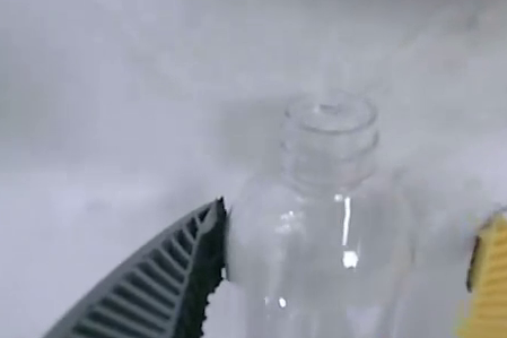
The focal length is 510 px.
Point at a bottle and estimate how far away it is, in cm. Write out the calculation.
Position in the image: (318, 252)
Endpoints: (227, 249), (412, 249)
Apparent size = 412 - 227 = 185 px
Real size ≈ 5.0 cm
Depth = focal length × real size / apparent size = 510 × 5.0 / 185 = 13.8 cm
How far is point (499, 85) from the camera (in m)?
0.119
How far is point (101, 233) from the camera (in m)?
0.142
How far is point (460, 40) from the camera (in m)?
0.115
